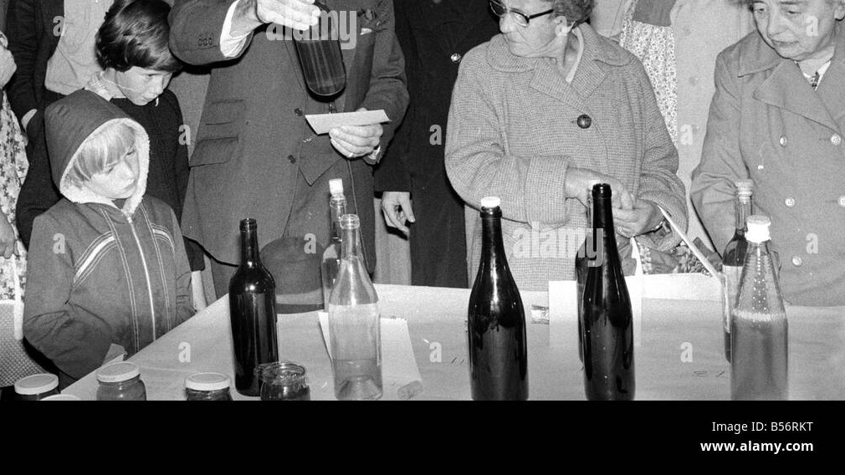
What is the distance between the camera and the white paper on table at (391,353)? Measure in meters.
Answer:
2.40
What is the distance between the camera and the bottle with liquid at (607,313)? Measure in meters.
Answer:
2.29
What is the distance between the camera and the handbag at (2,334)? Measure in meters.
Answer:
3.38
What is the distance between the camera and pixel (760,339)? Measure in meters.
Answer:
2.23
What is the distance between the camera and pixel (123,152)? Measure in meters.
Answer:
2.87
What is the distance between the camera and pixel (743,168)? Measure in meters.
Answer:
2.78
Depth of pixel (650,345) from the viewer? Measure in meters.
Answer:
2.42
